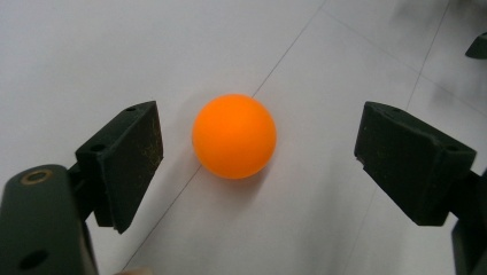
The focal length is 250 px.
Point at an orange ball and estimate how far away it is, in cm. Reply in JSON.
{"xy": [233, 127], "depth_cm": 10.2}
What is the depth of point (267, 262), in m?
0.120
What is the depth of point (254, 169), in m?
0.111
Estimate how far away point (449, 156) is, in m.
0.063
